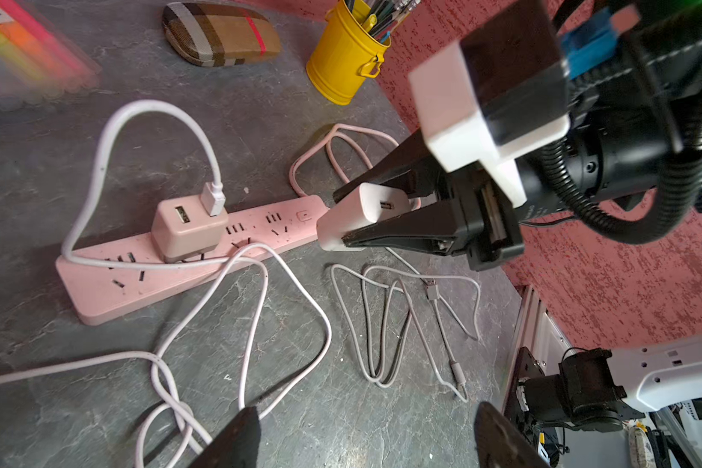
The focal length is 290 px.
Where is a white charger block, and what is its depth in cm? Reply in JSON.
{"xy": [373, 202], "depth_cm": 19.0}
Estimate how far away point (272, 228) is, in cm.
28.6
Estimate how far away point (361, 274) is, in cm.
37.7
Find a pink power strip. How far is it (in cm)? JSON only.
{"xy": [108, 293], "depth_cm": 18.9}
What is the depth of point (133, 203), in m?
0.24
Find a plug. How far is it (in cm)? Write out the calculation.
Location: (188, 231)
Opposite edges: (152, 236), (226, 213)
Apparent size = √((226 − 152)² + (236 − 213)²) = 77 px
True size ≈ 5.2 cm
Depth = focal length × true size ÷ apparent size = 290 × 5.2 ÷ 77 = 19.6 cm
